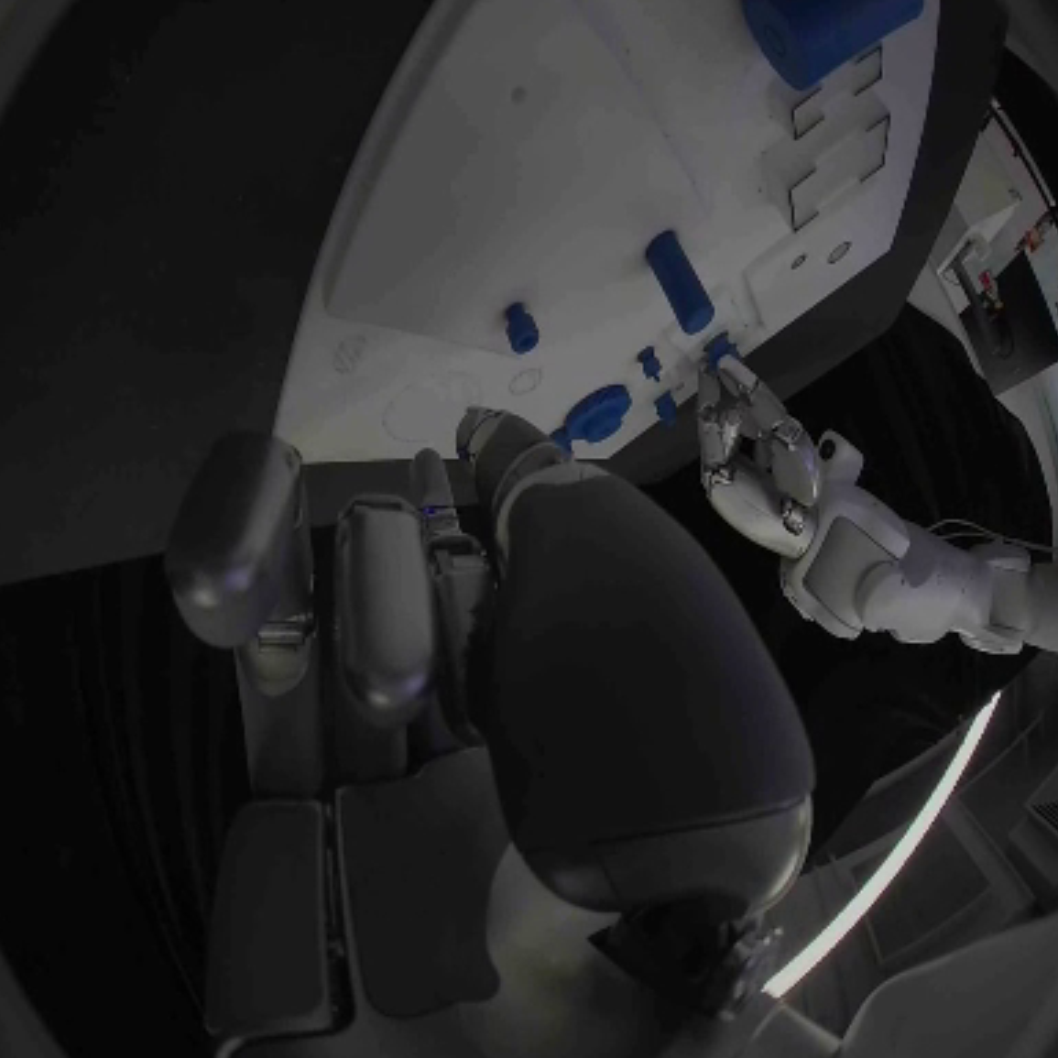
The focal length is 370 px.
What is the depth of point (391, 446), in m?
0.248
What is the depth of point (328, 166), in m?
0.095
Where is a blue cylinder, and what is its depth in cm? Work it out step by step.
Location: (691, 303)
Endpoints: (657, 236), (702, 327)
Apparent size = √((702 - 657)² + (327 - 236)²) = 102 px
True size ≈ 4.2 cm
Distance from the camera = focal length × true size / apparent size = 370 × 4.2 / 102 = 15.2 cm
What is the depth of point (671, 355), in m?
0.290
